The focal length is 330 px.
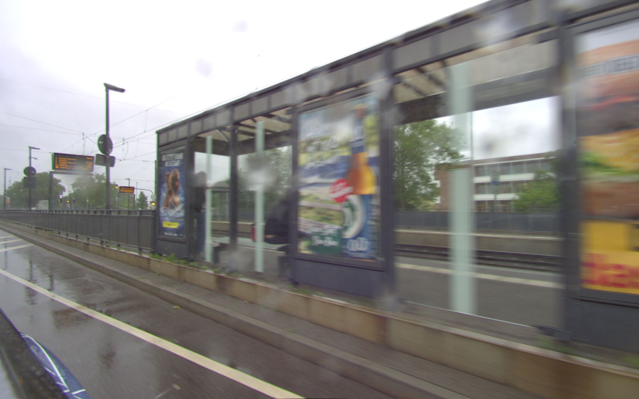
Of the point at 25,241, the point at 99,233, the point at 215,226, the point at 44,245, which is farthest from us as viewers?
the point at 25,241

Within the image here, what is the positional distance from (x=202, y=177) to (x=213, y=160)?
3.55 feet

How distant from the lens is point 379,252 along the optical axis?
9.97 metres

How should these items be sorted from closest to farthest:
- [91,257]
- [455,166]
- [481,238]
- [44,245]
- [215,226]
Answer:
[481,238]
[455,166]
[215,226]
[91,257]
[44,245]

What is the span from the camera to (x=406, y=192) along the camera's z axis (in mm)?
31186

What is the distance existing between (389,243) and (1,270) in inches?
445

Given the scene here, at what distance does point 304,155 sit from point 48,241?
14.4 m

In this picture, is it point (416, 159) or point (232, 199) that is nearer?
point (232, 199)

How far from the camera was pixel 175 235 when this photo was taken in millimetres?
6293

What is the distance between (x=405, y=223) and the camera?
52.7ft

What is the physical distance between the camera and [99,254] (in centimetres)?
897

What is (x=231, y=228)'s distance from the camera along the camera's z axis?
5056 millimetres

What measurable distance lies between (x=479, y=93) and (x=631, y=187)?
11.7 m

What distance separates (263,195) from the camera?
461 centimetres

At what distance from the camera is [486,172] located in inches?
106

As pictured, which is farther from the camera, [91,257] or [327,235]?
[327,235]

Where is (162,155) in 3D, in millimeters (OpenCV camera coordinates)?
(-3159, -876, 6922)

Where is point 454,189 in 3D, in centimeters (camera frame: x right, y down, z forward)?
(119, -8, 283)

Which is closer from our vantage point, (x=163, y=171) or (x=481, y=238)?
(x=481, y=238)

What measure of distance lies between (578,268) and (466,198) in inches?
269

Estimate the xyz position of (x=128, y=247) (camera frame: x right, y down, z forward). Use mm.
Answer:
(-4606, 1193, 8233)

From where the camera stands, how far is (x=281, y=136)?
279 inches

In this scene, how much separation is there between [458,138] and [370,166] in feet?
3.02
